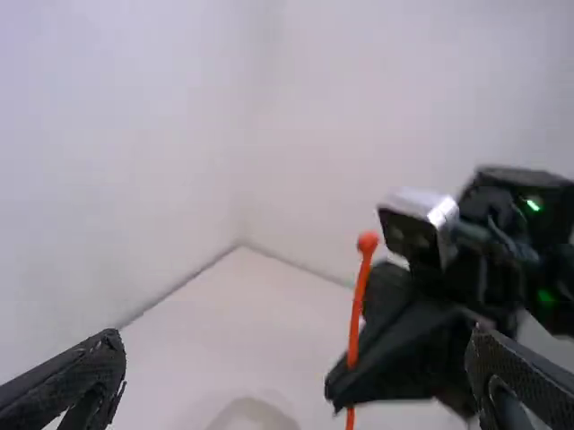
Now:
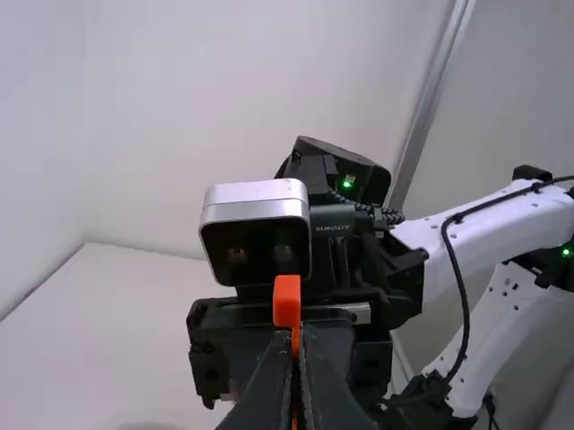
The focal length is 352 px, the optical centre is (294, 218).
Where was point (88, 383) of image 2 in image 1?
[225, 357]
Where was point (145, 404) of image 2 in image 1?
[265, 389]
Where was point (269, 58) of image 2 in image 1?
[423, 98]
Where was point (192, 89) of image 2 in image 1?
[347, 123]
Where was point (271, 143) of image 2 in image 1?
[414, 178]
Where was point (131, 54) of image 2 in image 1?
[301, 93]
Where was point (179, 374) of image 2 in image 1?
[296, 373]
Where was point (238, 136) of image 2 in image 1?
[382, 168]
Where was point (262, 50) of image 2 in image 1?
[417, 90]
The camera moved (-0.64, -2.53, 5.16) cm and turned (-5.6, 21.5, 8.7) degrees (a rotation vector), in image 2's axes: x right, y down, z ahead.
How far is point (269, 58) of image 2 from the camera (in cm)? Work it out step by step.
Match in image 1: (423, 98)
Lens distortion: small
Corrected for the turn = (423, 98) rotated by (5.6, -21.5, -8.7) degrees = (267, 57)
Parallax in x = 267 − 269 = -2 px, too small to triangulate
Estimated depth ≈ 80.0 cm
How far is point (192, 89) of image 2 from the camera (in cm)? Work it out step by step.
Match in image 1: (347, 123)
Lens distortion: small
Corrected for the turn = (347, 123) rotated by (5.6, -21.5, -8.7) degrees = (194, 85)
Parallax in y = 85 − 89 = -4 px, too small to triangulate
Estimated depth ≈ 81.2 cm
